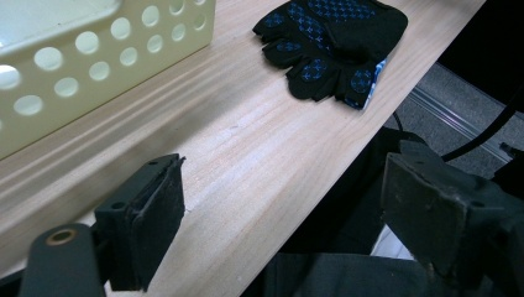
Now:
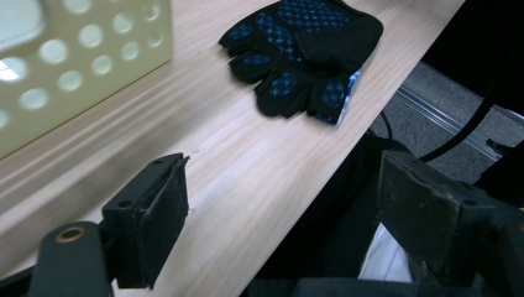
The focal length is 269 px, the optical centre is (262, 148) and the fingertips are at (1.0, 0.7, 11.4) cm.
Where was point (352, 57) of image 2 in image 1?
[379, 47]
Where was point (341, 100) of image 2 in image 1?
[368, 86]
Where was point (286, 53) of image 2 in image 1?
[315, 42]
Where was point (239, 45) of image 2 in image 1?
[272, 32]
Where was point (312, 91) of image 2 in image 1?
[341, 77]
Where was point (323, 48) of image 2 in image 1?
[351, 38]
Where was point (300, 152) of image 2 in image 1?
[329, 132]
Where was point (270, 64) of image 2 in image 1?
[301, 51]
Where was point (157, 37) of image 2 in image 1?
[201, 21]
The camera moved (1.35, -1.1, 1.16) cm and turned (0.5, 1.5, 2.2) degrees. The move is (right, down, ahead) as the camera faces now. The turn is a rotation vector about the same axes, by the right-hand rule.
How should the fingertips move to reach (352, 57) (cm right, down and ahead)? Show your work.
In image 1: (379, 47)
Lens distortion: small
Without the rotation = (379, 47) rotated by (-0.5, -1.5, -2.2) degrees = (367, 47)
Shift in x = 367 - 352 = 15 px
Pixels from centre = 367 - 262 = 105 px
Depth = (focal length * move right - pixels from centre * move ahead) / shift = (269 * 1.35 - 105 * 1.16) / 15 = (363.15 - 121.8) / 15 = 241.35 / 15 = 16.1 cm
Right of the camera = (x - centre x) * depth / focal length = (352 - 262) * 16.1 / 269 = 5.4 cm
Down from the camera = (y - centre y) * depth / focal length = (57 - 148) * 16.1 / 269 = -5.4 cm
Offset = (right, down, depth) - fingertips = (5.4, -5.4, 16.1) - (1.0, 0.7, 11.4) = (4.4, -6.1, 4.7) cm
Between the fingers? no
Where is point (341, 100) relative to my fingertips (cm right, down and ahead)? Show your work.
In image 1: (368, 86)
Lens distortion: small
Without the rotation = (368, 86) rotated by (-0.5, -1.5, -2.2) degrees = (357, 85)
Shift in x = 357 - 341 = 16 px
Pixels from centre = 357 - 262 = 95 px
Depth = (focal length * move right - pixels from centre * move ahead) / shift = (269 * 1.35 - 95 * 1.16) / 16 = (363.15 - 110.2) / 16 = 252.95 / 16 = 15.8 cm
Right of the camera = (x - centre x) * depth / focal length = (341 - 262) * 15.8 / 269 = 4.6 cm
Down from the camera = (y - centre y) * depth / focal length = (100 - 148) * 15.8 / 269 = -2.8 cm
Offset = (right, down, depth) - fingertips = (4.6, -2.8, 15.8) - (1.0, 0.7, 11.4) = (3.6, -3.5, 4.4) cm
Between the fingers? no
